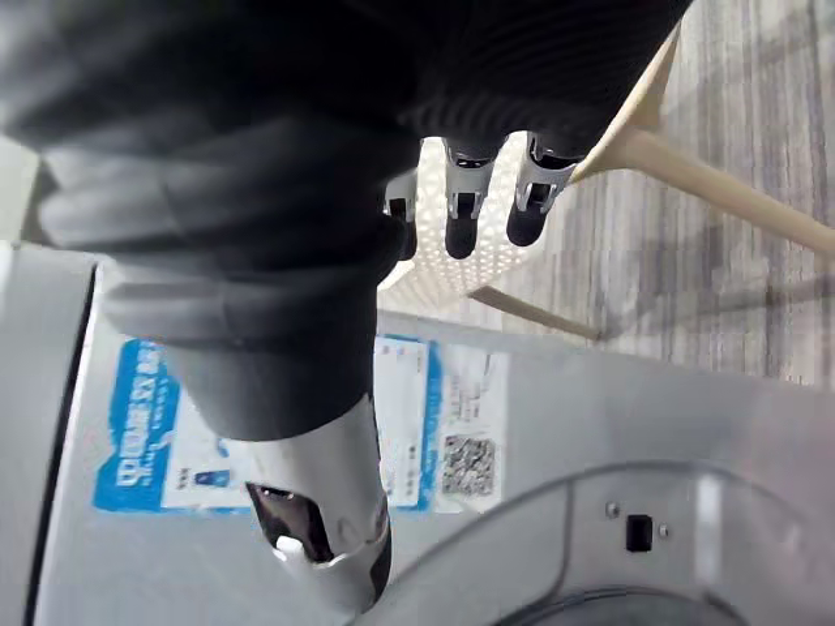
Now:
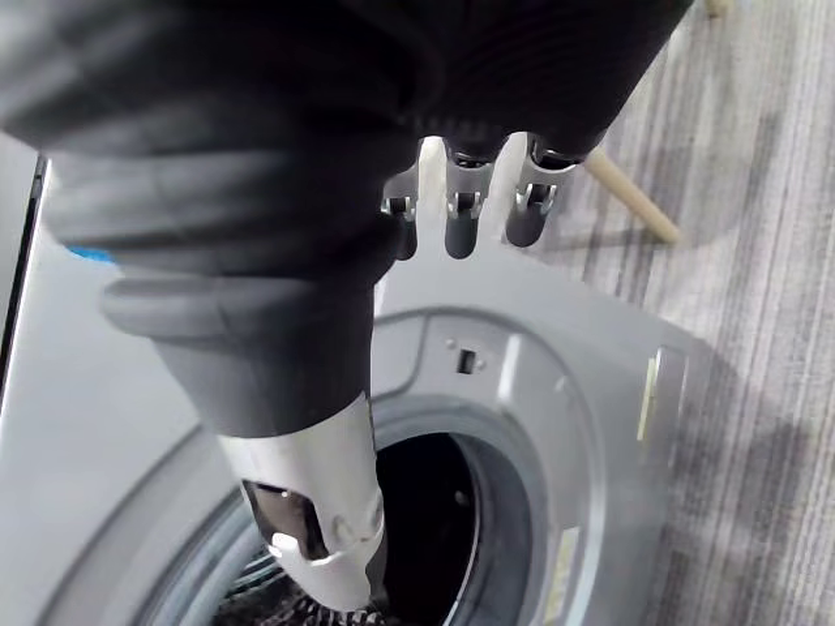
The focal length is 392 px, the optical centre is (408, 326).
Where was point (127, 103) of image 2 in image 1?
on the gripper
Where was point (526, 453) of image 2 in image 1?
out of view
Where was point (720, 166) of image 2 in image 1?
out of view
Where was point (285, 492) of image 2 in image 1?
on the gripper
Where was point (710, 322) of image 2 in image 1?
out of view
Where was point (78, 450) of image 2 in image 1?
out of view
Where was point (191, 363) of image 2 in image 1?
on the gripper
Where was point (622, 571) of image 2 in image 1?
out of view
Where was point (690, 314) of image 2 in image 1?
out of view
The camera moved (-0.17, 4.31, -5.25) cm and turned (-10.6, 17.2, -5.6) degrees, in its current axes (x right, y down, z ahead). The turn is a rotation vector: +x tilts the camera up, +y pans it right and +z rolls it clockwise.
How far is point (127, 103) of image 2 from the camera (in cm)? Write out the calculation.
Same point in image 1: it moves with the camera, so can't triangulate
Depth by eye ~ 4.0 cm
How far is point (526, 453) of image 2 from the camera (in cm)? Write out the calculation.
Same point in image 1: out of view, so can't triangulate
Depth by eye ~ 33.8 cm
